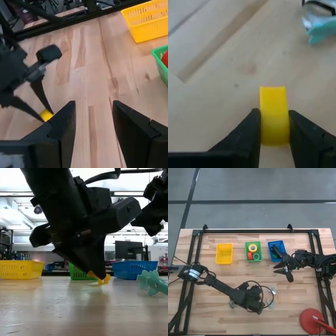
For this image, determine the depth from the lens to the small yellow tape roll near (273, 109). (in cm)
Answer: 10.9 cm.
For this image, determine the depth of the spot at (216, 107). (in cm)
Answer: 14.0 cm.
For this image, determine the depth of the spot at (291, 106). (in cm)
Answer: 13.6 cm.
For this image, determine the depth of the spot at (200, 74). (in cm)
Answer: 14.9 cm.
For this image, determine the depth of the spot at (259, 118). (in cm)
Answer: 9.3 cm.
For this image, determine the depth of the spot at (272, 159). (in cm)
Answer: 12.6 cm.
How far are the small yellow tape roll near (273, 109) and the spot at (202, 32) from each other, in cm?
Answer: 10.4 cm.
